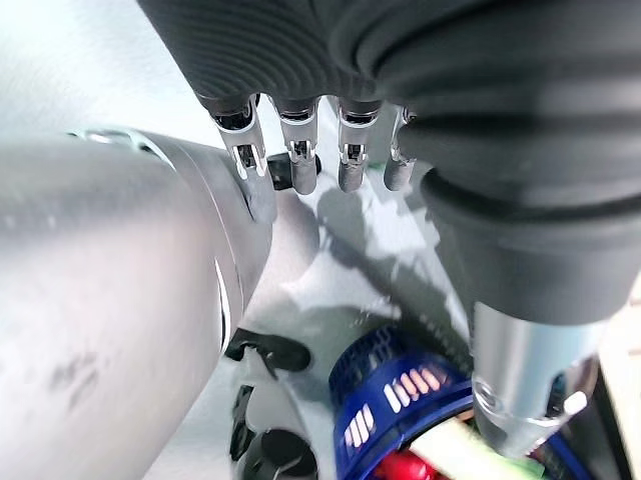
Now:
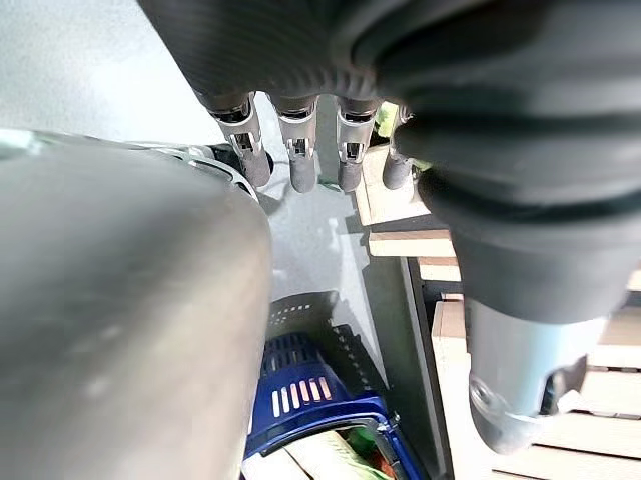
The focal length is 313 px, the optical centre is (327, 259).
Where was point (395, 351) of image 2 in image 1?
hidden
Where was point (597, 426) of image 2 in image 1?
out of view
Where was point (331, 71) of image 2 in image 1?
on the gripper
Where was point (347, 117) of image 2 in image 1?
on the gripper
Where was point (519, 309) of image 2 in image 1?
on the gripper
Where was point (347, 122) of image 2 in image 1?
on the gripper
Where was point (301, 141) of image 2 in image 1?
on the gripper
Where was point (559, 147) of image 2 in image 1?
on the gripper
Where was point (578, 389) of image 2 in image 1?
on the gripper
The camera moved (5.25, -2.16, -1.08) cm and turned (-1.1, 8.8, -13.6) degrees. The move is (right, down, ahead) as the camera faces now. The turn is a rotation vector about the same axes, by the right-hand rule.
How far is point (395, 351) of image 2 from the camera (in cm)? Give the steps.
Match in image 1: hidden, so can't triangulate
Depth ~ 87.0 cm
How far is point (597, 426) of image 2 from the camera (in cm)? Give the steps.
Match in image 1: out of view, so can't triangulate
Depth ~ 44.1 cm
